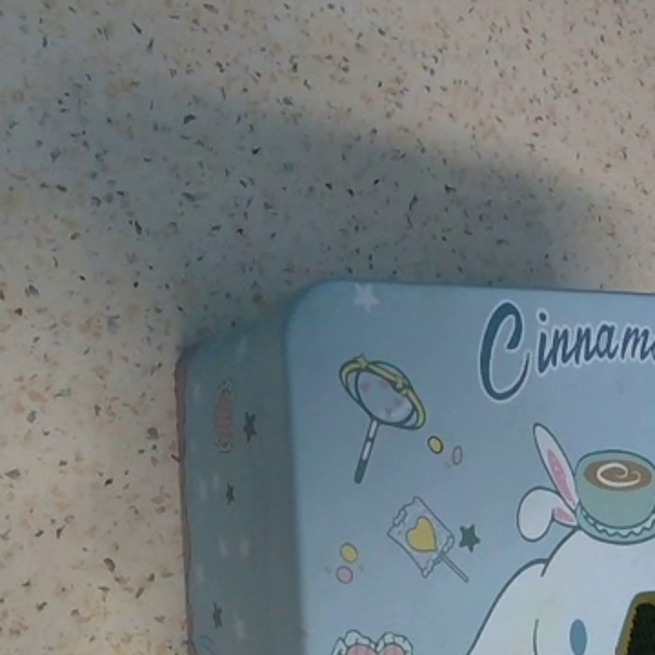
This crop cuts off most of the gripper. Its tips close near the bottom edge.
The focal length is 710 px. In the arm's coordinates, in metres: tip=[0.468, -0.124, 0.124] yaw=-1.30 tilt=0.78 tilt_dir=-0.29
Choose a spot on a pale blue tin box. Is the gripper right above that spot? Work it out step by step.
Pale blue tin box: at (443, 477)
Going straight down, the gripper lands at: (80, 553)
Error right in the picture ≈ 0.060 m
Error up in the picture ≈ 0.021 m
Picture right, in the arm's axes = (cos(yaw), sin(yaw)) = (cos(-1.30), sin(-1.30)) = (0.267, -0.964)
Picture up, in the arm's axes = (-sin(yaw), cos(yaw)) = (0.964, 0.267)
Move = error right × picture right + error up × picture up = 0.060 × (0.267, -0.964) + 0.021 × (0.964, 0.267) = (0.036, -0.052) m
Goal = tip + move = (0.468, -0.124) + (0.036, -0.052) = (0.504, -0.176) m
Distance to move = √(0.036² + (-0.052)²) = 0.063 m
Lined up (within 0.02 m)? 0.063 ≥ 0.02, so no
